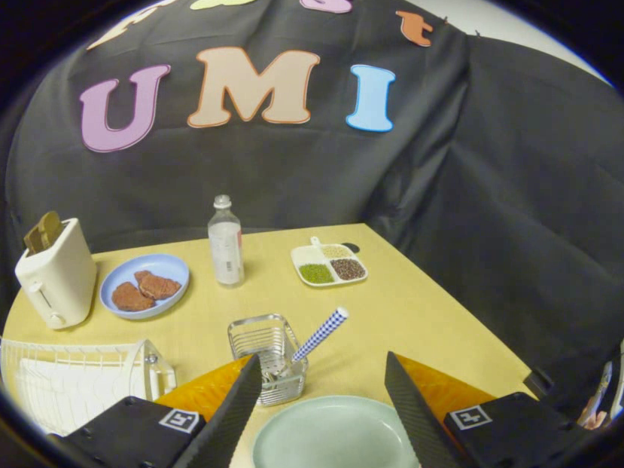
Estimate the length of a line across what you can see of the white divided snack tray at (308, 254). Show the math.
True size ≈ 16.3 cm
Edge pixels: (294, 266), (355, 256)
Size in pixels = √((355 - 294)² + (266 - 256)²) = 62 px
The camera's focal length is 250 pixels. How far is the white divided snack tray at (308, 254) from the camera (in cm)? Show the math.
Depth = focal length · true size / size in pixels = 250 · 16.3 / 62 = 65.7 cm
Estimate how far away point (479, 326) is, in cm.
45.8
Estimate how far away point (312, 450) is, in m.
0.216
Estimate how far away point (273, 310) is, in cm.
46.3
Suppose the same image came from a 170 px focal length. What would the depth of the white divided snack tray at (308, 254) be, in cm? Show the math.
Depth = focal length · true size / size in pixels = 170 · 16.3 / 62 = 44.7 cm
